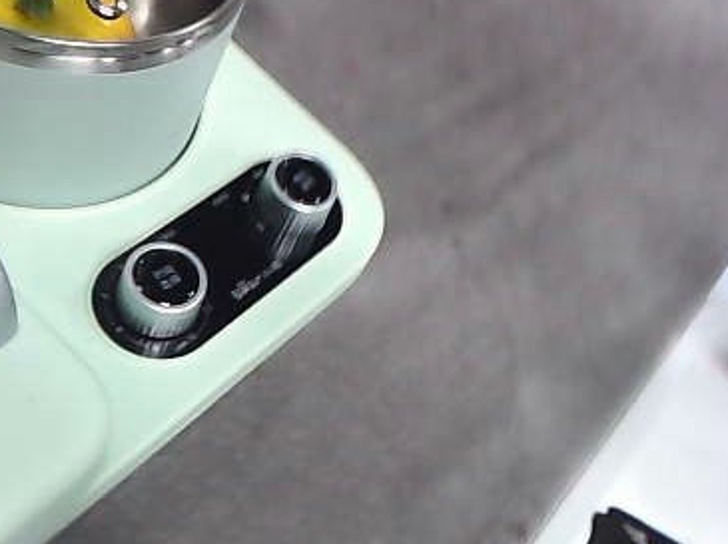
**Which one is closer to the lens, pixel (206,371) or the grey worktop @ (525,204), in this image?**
pixel (206,371)

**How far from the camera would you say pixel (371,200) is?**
435 mm

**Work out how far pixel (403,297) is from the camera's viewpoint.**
483 mm

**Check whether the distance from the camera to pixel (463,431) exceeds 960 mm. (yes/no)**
no

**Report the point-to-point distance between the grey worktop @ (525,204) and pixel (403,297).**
117 mm

